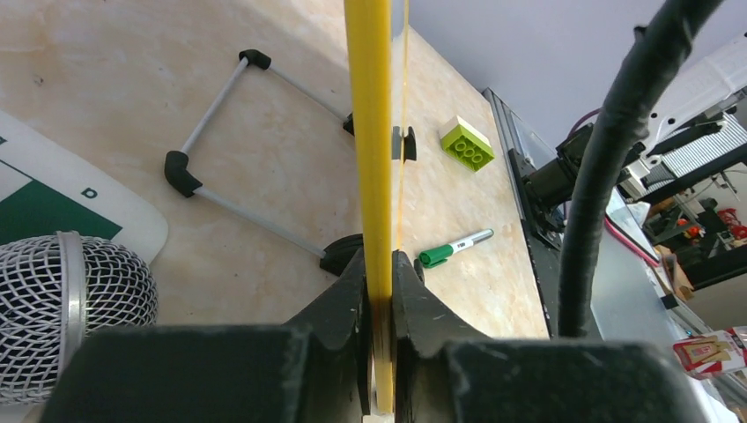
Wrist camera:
Input: Would the gripper have to move left or right to meet the green marker? Reply in plain English.
Output: Confirmed: right.
Input: depth of the green marker
Reply in plain English.
Output: Around 30.9cm.
